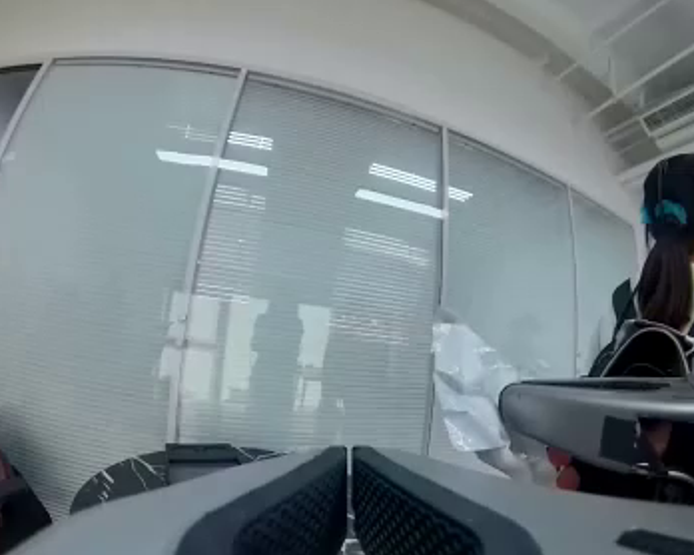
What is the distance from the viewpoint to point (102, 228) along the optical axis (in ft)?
3.268

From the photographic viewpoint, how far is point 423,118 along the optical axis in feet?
5.103

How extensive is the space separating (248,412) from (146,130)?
4.171ft

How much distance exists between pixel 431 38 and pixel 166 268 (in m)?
2.191

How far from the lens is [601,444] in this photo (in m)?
0.097

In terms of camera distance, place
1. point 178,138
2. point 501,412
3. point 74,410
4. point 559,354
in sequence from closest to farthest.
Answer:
point 501,412
point 74,410
point 178,138
point 559,354

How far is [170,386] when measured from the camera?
97.4 cm

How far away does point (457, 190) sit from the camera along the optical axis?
5.066ft

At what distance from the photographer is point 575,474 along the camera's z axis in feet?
0.424

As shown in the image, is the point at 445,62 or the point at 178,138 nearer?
the point at 178,138

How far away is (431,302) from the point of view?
137.0cm

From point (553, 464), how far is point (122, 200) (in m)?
1.433

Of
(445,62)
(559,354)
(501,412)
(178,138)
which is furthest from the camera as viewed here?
(445,62)

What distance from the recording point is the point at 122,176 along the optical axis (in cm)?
105.4

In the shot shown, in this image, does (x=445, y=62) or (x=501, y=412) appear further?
(x=445, y=62)

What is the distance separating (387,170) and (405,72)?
744 mm

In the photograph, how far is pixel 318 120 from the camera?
1379 mm

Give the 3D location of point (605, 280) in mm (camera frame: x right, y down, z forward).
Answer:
(1952, -9, 1870)

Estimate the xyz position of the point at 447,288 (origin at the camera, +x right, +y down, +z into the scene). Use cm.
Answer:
(48.3, 4.9, 139.9)

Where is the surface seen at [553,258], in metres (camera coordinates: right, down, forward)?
(1.315, -0.138, 1.705)

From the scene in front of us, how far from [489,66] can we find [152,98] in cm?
223.0

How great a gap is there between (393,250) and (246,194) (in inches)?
27.10

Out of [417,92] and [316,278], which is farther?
[417,92]
